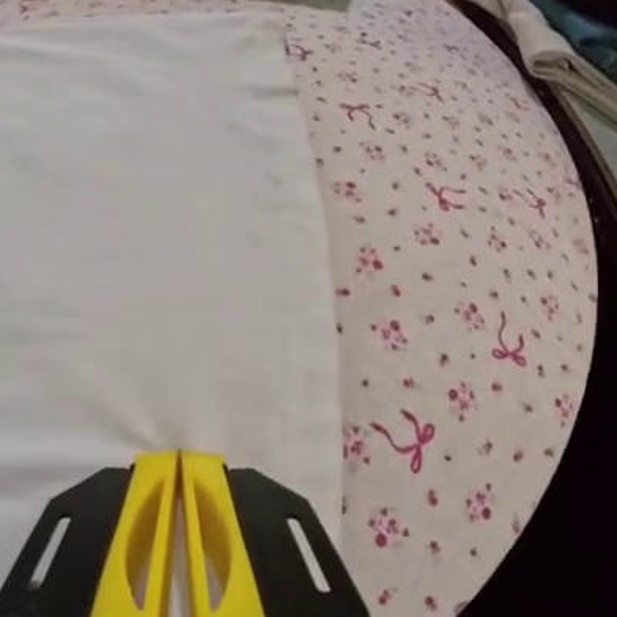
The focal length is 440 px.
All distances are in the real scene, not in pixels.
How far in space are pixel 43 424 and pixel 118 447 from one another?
3.7 cm

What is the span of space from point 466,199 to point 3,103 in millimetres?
341

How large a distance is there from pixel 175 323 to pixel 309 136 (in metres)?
0.178

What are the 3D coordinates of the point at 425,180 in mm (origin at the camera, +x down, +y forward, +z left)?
(-92, 321, -84)

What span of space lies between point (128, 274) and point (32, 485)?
0.114m

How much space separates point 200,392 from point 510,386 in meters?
0.174

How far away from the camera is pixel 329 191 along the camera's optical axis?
0.286 m

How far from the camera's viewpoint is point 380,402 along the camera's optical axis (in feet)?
0.711

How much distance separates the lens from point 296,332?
223 millimetres

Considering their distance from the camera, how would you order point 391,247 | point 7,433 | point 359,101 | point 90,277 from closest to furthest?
point 7,433 < point 90,277 < point 391,247 < point 359,101

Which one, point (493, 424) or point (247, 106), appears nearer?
point (493, 424)

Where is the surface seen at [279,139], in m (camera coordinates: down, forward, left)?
(-0.115, 0.303, 0.014)

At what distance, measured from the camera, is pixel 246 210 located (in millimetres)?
259

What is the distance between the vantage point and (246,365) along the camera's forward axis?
20.6 centimetres

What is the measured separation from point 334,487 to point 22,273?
0.188m

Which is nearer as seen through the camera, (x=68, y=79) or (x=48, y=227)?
(x=48, y=227)

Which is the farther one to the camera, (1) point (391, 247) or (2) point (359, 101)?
(2) point (359, 101)

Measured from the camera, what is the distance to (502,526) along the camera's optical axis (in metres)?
0.203

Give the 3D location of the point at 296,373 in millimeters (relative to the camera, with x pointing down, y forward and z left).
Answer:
(30, 211, 5)

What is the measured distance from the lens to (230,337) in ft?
0.693

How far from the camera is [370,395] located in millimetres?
217

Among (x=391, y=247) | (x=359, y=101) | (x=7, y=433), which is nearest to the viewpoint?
(x=7, y=433)

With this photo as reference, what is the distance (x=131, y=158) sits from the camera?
263 mm
